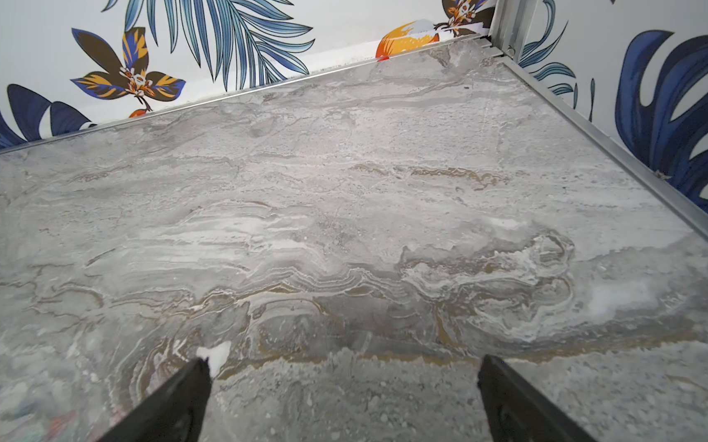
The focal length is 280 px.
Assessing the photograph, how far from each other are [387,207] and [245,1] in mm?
318

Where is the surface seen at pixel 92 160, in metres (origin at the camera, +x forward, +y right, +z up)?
(0.320, -0.312, 0.067)

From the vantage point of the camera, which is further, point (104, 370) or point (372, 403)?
point (104, 370)

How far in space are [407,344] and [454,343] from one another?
26 mm

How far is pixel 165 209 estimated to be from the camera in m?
0.253

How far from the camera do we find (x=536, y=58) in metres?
0.375

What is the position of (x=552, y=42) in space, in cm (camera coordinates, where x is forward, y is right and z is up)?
(34.9, 24.7, 20.7)

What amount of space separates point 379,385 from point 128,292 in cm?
19.1

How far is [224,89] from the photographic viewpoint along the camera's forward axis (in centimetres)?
41.3

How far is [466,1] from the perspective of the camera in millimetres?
391

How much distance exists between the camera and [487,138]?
0.259m

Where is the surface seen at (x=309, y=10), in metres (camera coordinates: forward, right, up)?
(0.359, -0.059, 0.259)

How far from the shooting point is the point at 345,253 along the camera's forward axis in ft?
0.662

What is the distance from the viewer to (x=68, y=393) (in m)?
0.164

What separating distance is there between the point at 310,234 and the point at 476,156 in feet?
0.518

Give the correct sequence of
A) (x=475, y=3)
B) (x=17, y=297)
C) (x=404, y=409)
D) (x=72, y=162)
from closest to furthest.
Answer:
1. (x=404, y=409)
2. (x=17, y=297)
3. (x=72, y=162)
4. (x=475, y=3)

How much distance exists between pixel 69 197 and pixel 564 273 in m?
0.443

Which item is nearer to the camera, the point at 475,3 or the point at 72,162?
the point at 72,162

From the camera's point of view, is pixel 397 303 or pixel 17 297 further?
pixel 17 297

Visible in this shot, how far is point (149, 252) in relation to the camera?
224 millimetres

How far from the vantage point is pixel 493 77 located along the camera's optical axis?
0.325 m

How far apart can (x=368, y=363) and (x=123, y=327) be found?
16.8cm

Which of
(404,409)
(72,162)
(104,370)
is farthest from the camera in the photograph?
(72,162)
